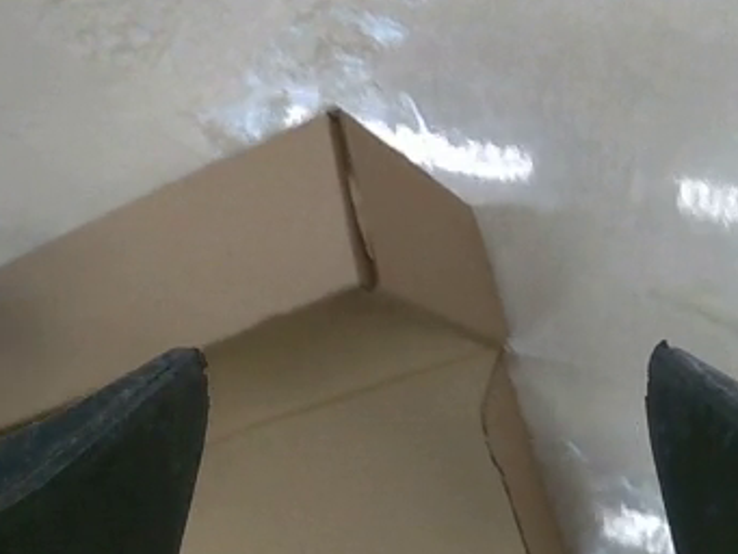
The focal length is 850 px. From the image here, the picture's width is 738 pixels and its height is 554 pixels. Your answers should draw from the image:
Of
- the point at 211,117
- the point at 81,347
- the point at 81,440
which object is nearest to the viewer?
the point at 81,440

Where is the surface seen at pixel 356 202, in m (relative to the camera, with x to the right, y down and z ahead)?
(-0.003, -0.018, 0.205)

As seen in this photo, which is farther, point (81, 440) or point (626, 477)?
point (626, 477)

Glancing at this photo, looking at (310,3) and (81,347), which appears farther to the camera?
(310,3)

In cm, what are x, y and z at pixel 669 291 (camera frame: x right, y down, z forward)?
(9.5, 0.4, 26.2)

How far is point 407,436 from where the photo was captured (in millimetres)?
299

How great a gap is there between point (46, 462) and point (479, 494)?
21.2 cm

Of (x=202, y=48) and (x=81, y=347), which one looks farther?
(x=202, y=48)

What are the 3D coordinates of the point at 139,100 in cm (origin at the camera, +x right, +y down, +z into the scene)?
(-9.3, -7.2, 35.3)

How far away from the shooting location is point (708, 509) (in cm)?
11.1

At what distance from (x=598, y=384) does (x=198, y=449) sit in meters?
0.161

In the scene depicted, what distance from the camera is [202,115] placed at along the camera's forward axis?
0.340 m

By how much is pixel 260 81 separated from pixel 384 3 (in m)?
0.057

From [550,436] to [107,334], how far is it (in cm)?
14.2

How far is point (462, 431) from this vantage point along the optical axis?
29.0cm

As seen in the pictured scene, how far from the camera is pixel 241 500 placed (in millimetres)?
326

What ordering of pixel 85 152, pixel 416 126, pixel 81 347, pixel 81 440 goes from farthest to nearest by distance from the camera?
pixel 85 152 → pixel 416 126 → pixel 81 347 → pixel 81 440

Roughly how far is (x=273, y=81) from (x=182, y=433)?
8.40 inches

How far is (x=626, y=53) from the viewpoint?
0.270 meters

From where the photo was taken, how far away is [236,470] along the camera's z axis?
0.327 meters

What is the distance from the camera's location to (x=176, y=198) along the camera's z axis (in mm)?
231

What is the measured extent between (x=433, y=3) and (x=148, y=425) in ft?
0.722

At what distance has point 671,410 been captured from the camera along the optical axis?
0.127 m
